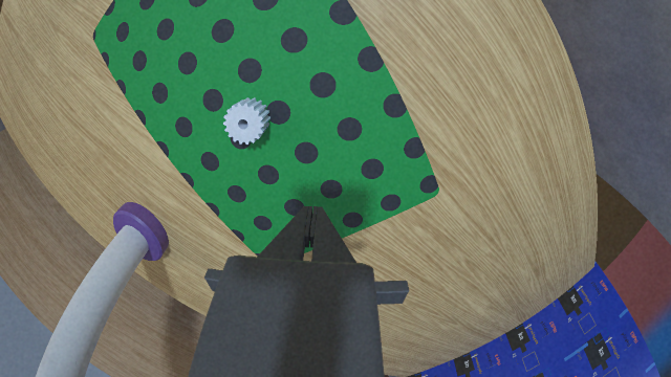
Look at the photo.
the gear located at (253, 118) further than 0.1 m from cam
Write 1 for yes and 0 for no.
1
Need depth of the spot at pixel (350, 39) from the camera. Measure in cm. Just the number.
16
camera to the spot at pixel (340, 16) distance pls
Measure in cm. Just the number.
15
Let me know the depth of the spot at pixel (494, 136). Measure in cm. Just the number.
20
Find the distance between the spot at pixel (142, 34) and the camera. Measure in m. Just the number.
0.14
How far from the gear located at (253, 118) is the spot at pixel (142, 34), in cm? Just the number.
15
